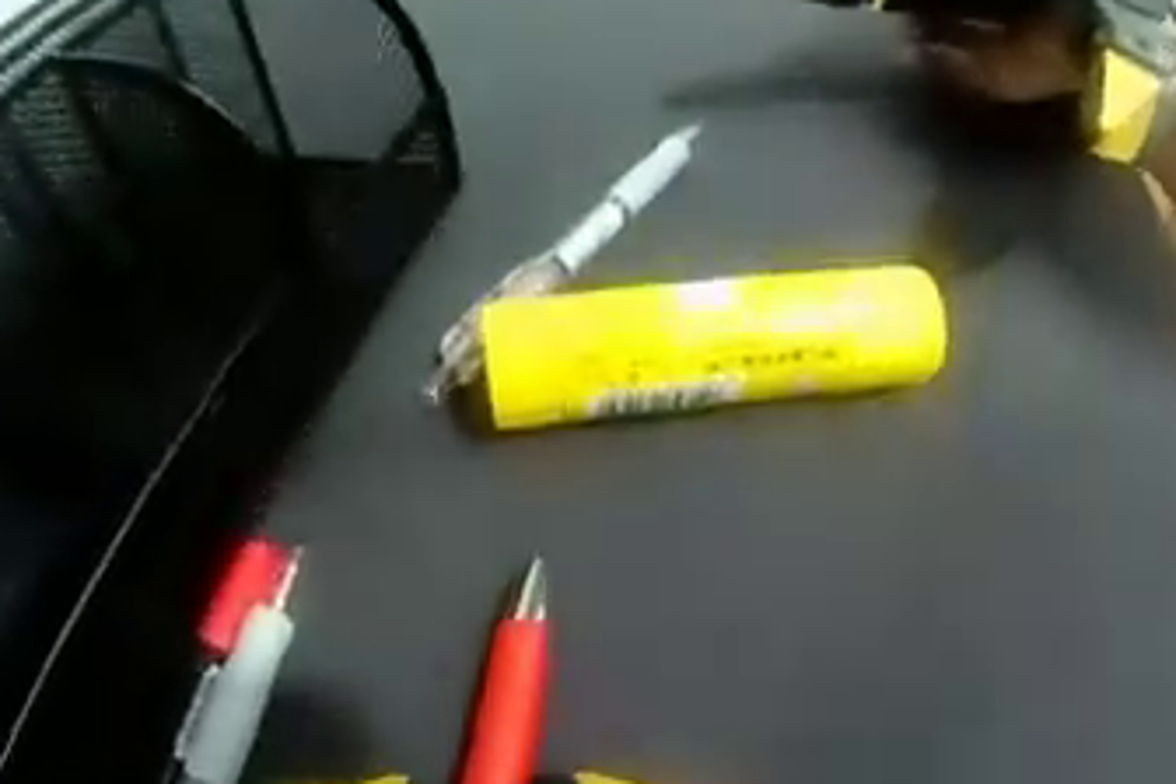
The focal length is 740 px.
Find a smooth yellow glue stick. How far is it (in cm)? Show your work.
Position in the image: (712, 344)
Edge pixels: (705, 282), (718, 404)
Size in the image = √((718 − 705)² + (404 − 282)²) = 123 px
True size ≈ 2.8 cm
Distance from the camera = focal length × true size ÷ size in the image = 740 × 2.8 ÷ 123 = 16.8 cm
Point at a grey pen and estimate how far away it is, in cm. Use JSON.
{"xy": [229, 715], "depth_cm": 13.7}
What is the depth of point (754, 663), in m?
0.139
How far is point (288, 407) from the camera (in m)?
0.190
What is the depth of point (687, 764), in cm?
13.0
